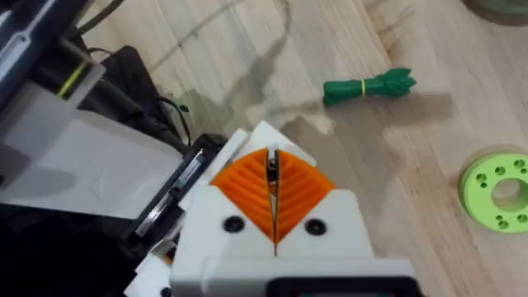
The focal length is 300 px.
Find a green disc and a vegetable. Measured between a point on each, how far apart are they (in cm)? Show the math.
Green disc: pixel (497, 191), depth: about 34.4 cm
Vegetable: pixel (367, 86), depth: about 33.8 cm
Gap in the image plane: about 19.2 cm
Depth gap = 34.4 - 33.8 = 0.6 cm
Distance = sqrt(gap in the image plane^2 + depth gap^2) = sqrt(19.2^2 + 0.6^2) = 19.2 cm
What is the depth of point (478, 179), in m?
0.335
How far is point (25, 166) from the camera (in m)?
0.141
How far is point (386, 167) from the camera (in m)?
0.369
